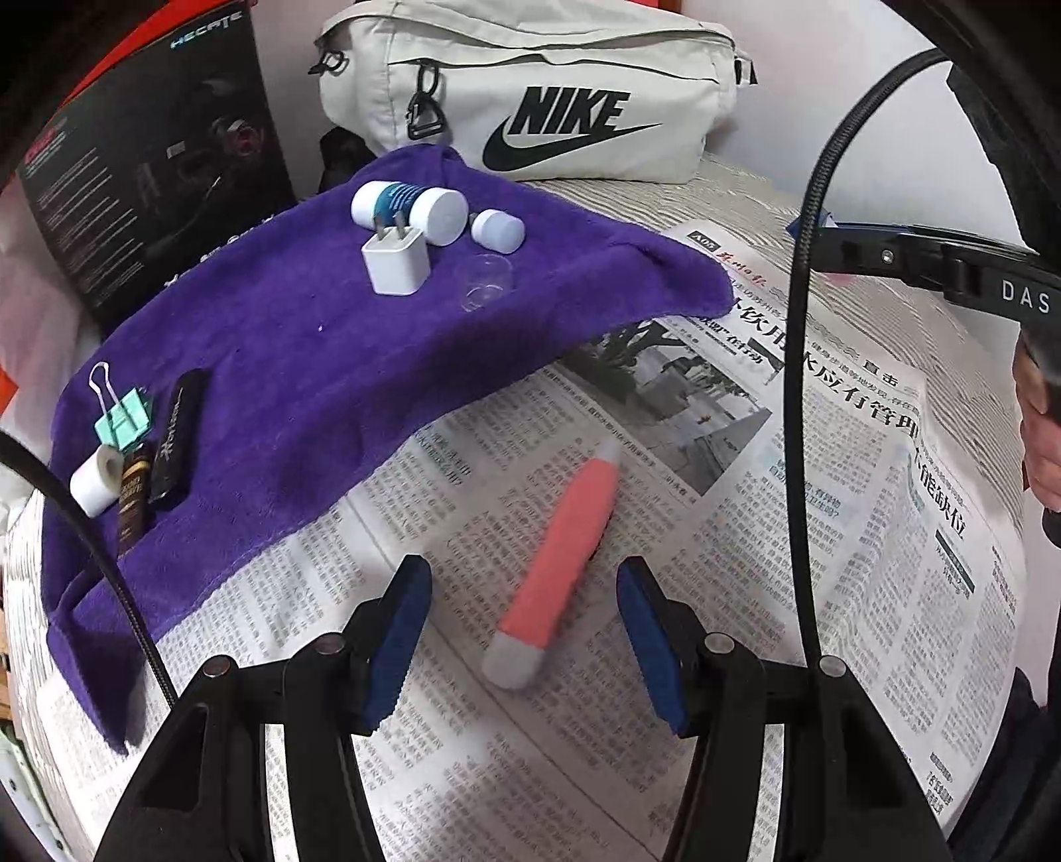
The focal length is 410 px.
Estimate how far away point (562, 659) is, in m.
0.112
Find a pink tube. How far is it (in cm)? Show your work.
Location: (564, 551)
Endpoints: (535, 553), (582, 575)
Apparent size = sqrt((582 - 535)**2 + (575 - 553)**2) = 52 px
Physical size ~ 1.5 cm
Depth = focal length * physical size / apparent size = 410 * 1.5 / 52 = 11.8 cm
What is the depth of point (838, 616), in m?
0.105
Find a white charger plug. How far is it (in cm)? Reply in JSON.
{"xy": [396, 262], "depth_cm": 17.6}
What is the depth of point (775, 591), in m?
0.115
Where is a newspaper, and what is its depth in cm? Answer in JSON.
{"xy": [730, 564], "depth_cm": 12.3}
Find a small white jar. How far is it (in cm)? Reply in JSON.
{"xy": [498, 231], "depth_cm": 19.6}
